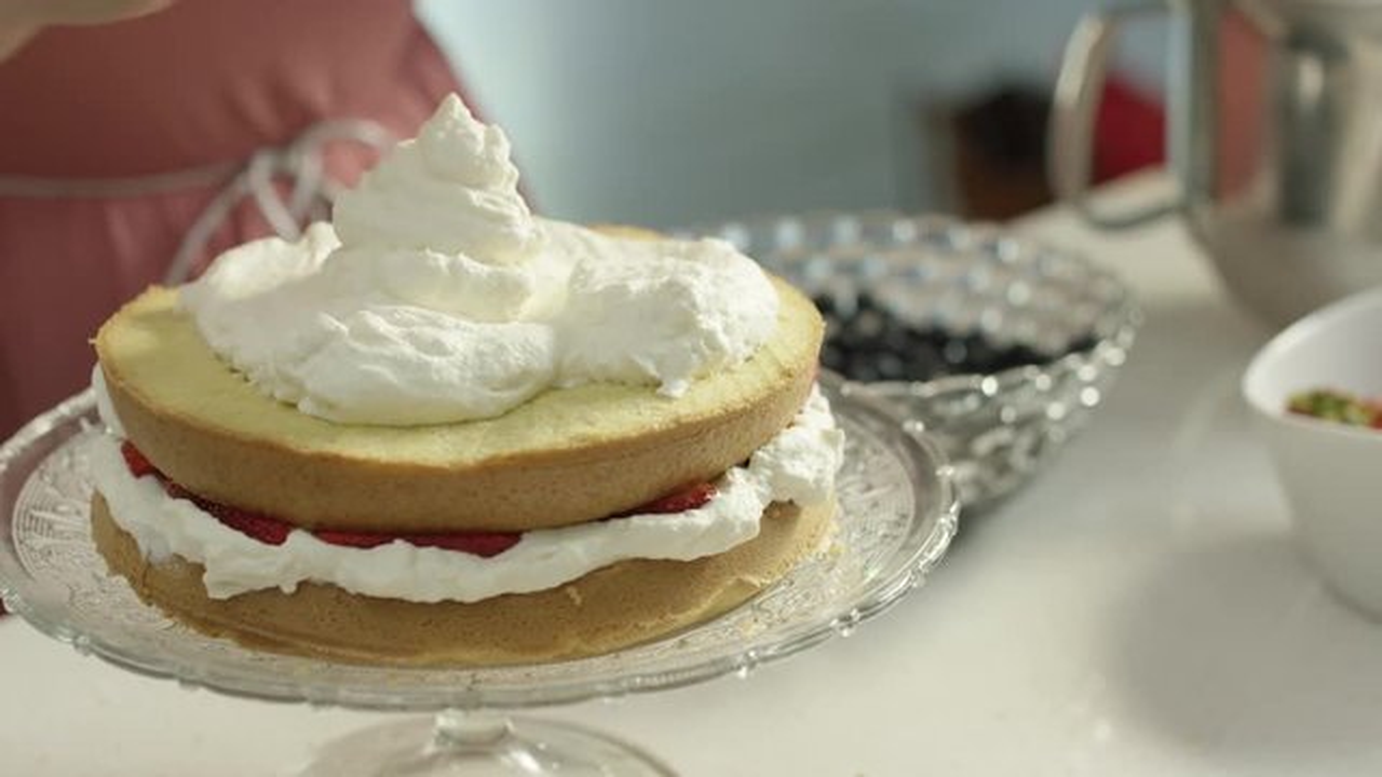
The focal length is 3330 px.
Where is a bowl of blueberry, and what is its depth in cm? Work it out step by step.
Position in the image: (955, 329)
Edge pixels: (700, 229), (1098, 402)
Apparent size = √((1098 - 700)² + (402 - 229)²) = 434 px
Actual size ≈ 16.2 cm
Depth = focal length · actual size / apparent size = 3330 · 16.2 / 434 = 124.3 cm
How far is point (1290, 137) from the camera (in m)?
1.28
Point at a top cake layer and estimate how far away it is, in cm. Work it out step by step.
Position in the image: (452, 456)
Edge pixels: (128, 430), (769, 437)
Apparent size = √((769 - 128)² + (437 - 430)²) = 641 px
Actual size ≈ 17.1 cm
Depth = focal length · actual size / apparent size = 3330 · 17.1 / 641 = 88.8 cm
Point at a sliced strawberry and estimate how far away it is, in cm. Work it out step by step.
Position in the image: (676, 501)
Edge pixels: (625, 514), (713, 491)
Apparent size = √((713 - 625)² + (514 - 491)²) = 91 px
Actual size ≈ 2.5 cm
Depth = focal length · actual size / apparent size = 3330 · 2.5 / 91 = 91.5 cm
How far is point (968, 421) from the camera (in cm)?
114.0
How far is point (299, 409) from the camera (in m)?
0.89
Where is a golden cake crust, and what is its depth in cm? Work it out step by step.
Position in the image: (473, 624)
Edge pixels: (143, 598), (817, 547)
Apparent size = √((817 - 143)² + (598 - 547)²) = 676 px
Actual size ≈ 18.1 cm
Depth = focal length · actual size / apparent size = 3330 · 18.1 / 676 = 89.2 cm
